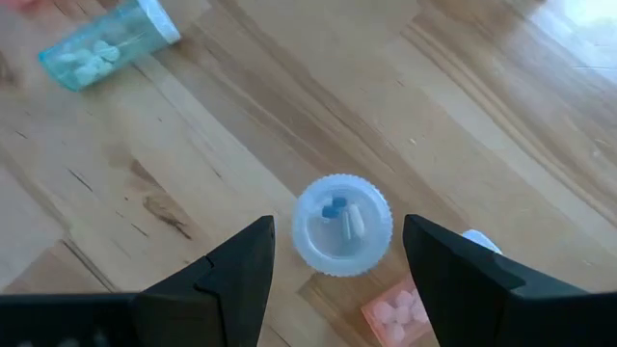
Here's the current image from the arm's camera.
(1) how far is the hand from the white cap seen at (x=164, y=27) at the finger tips
Answer in millimeters. Leave out the unit.
Solution: 136
